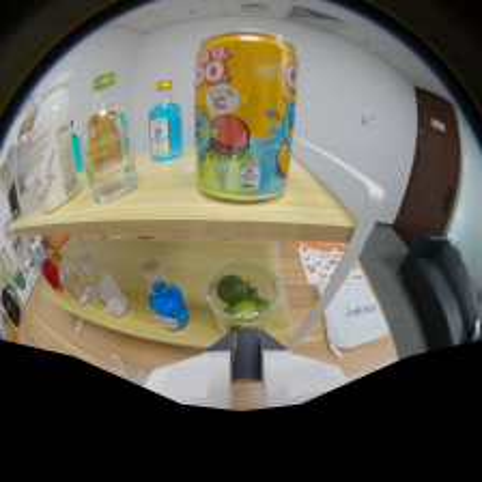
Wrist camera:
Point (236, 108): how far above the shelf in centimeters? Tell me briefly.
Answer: It's 5.0 cm up.
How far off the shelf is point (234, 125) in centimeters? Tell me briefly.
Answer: It's 4.1 cm up.
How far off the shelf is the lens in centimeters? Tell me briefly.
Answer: The camera is at 4.6 cm.
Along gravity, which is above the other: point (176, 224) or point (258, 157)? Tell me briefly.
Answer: It's point (258, 157).
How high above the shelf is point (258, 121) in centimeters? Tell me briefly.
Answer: It's 4.4 cm up.
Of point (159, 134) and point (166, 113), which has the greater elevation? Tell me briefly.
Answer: Point (166, 113) is higher.
